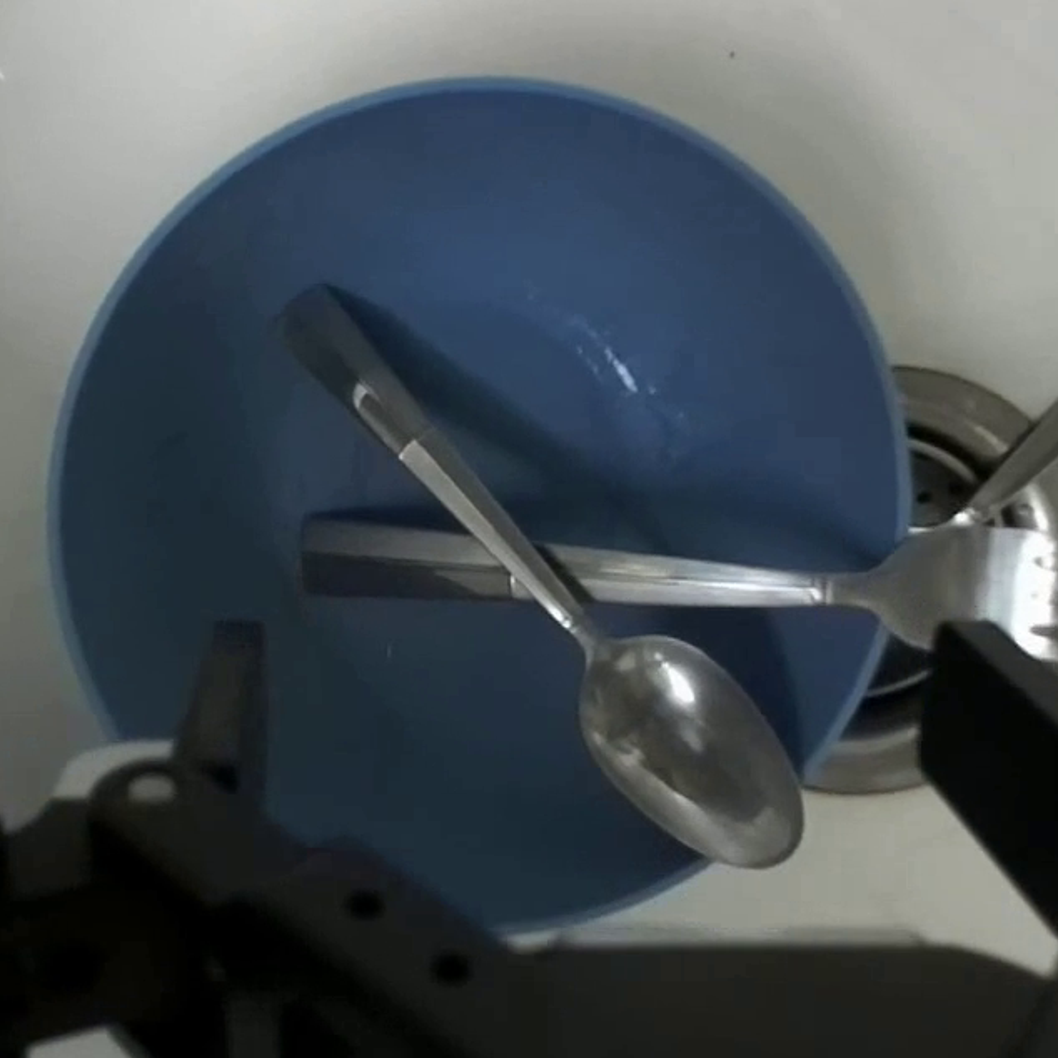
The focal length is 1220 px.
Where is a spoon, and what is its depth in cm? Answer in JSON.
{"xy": [683, 745], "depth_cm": 24.4}
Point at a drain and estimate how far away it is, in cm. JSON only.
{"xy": [965, 419], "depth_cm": 30.5}
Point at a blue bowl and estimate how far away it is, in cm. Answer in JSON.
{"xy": [608, 302], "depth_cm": 28.5}
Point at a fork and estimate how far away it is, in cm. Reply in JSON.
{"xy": [995, 574], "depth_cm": 23.2}
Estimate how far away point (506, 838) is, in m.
0.275
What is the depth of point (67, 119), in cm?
28.6
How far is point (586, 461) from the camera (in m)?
0.303
